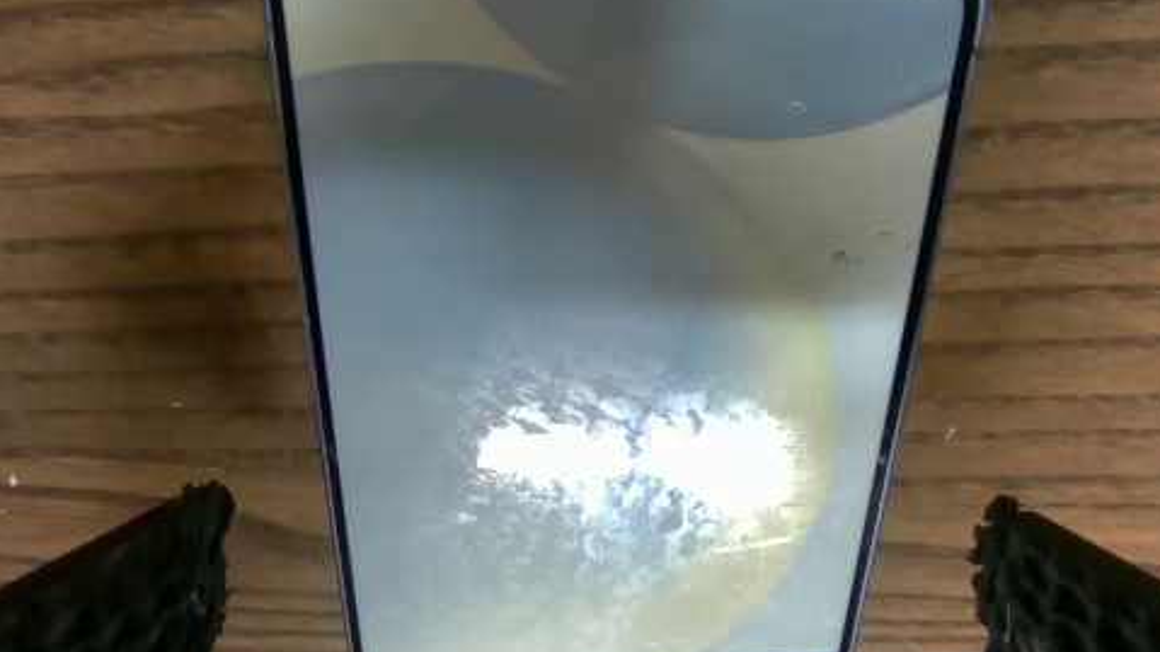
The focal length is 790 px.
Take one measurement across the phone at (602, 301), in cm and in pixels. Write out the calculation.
Real size ≈ 7.8 cm
Endpoints: (306, 301), (921, 301)
Size in the image = 921 - 306 = 615 px
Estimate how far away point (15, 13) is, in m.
0.090
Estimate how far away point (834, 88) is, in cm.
8.9
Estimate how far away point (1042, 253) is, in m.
0.103
